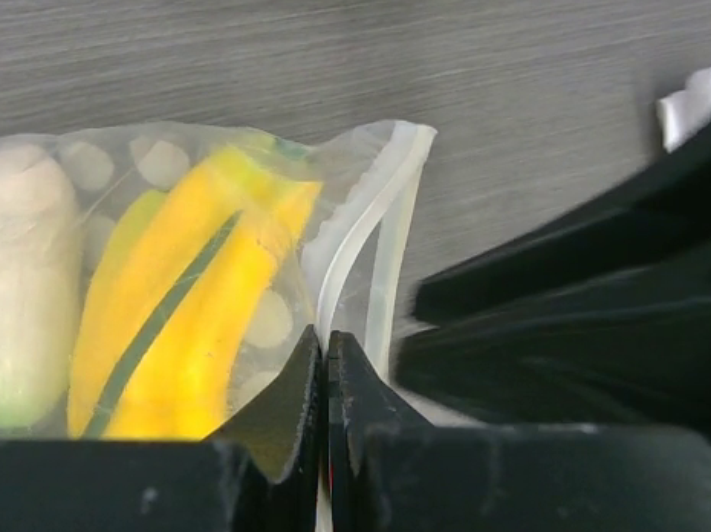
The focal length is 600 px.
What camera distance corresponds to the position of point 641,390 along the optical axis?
132mm

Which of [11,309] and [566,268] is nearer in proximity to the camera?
[566,268]

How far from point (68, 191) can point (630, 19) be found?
398 mm

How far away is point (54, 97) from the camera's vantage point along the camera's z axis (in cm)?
32.0

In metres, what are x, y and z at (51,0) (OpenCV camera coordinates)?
(-0.165, -0.144, 0.320)

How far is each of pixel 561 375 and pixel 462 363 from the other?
0.022 m

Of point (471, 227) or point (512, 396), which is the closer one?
point (512, 396)

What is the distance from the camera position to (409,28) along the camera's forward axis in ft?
1.259

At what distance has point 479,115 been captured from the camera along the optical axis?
0.398m

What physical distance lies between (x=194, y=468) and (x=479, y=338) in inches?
4.37

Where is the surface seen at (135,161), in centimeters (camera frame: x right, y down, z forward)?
(-11.8, -5.6, 32.0)

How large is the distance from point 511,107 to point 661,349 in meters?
0.312

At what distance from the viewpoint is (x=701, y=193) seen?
139mm

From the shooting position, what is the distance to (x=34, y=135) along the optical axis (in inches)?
12.38

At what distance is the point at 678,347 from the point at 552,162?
0.315m

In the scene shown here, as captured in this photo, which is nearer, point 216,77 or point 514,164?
point 216,77

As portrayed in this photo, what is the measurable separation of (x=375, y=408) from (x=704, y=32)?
492 millimetres

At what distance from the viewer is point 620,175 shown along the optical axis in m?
0.431

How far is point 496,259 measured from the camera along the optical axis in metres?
0.162

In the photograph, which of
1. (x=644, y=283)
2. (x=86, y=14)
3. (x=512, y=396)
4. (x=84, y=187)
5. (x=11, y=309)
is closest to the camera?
(x=644, y=283)

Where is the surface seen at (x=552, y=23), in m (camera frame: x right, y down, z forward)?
(0.137, -0.168, 0.417)

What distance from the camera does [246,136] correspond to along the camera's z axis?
347mm

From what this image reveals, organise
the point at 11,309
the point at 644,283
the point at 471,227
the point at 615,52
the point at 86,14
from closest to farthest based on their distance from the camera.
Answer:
the point at 644,283 < the point at 11,309 < the point at 86,14 < the point at 471,227 < the point at 615,52
